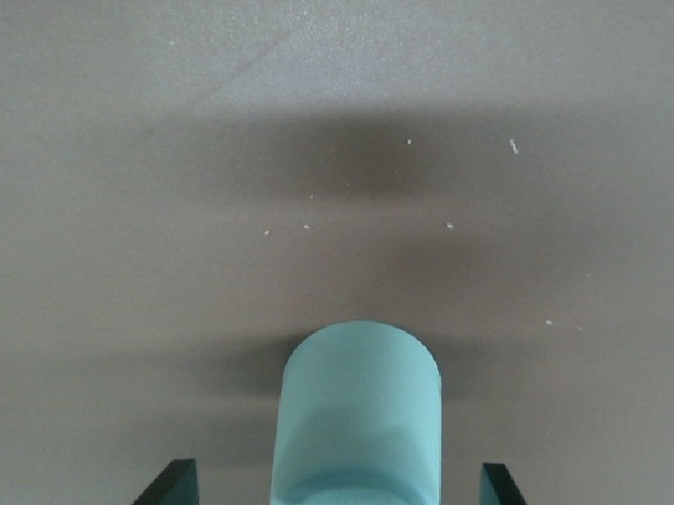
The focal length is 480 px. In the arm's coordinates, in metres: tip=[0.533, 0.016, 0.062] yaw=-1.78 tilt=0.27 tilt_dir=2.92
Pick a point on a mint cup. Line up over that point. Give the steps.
Mint cup: at (359, 422)
Spot straight below the gripper: (343, 474)
Gap right in the picture ~ 0.005 m
Gap up in the picture ~ 0.014 m
Picture right, in the arm's axes = (cos(yaw), sin(yaw)) = (cos(-1.78), sin(-1.78)) = (-0.208, -0.978)
Picture up, in the arm's axes = (-sin(yaw), cos(yaw)) = (0.978, -0.208)
Move = gap right * picture right + gap up * picture up = 0.005 * (-0.208, -0.978) + 0.014 * (0.978, -0.208) = (0.013, -0.008) m
New position = tip + move = (0.533, 0.016) + (0.013, -0.008) = (0.546, 0.008) m
Length of the move = sqrt(0.013**2 + (-0.008)**2) = 0.015 m
Lined up to begin with (within 0.02 m)? 0.015 < 0.02, so yes
